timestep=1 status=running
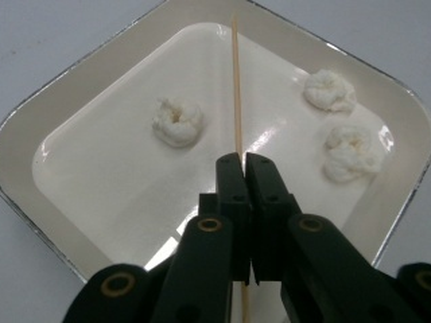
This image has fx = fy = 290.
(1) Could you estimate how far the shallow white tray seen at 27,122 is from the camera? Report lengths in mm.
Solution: around 127mm
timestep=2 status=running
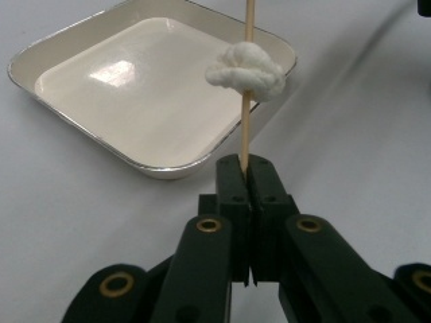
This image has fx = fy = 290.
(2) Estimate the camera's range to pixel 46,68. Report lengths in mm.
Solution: around 202mm
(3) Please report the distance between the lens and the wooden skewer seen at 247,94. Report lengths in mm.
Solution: around 104mm
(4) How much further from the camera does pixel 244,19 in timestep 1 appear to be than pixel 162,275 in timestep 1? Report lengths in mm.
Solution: around 101mm
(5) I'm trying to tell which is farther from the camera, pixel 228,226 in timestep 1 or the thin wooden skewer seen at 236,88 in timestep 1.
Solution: the thin wooden skewer seen at 236,88 in timestep 1
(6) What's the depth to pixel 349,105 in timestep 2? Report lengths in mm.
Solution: around 205mm
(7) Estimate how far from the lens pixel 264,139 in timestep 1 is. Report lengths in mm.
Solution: around 142mm
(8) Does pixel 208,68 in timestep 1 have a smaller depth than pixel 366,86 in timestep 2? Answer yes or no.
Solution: yes
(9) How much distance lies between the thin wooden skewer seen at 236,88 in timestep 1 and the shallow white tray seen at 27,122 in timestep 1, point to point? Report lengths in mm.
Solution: around 100mm
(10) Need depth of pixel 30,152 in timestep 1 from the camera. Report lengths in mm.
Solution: around 130mm
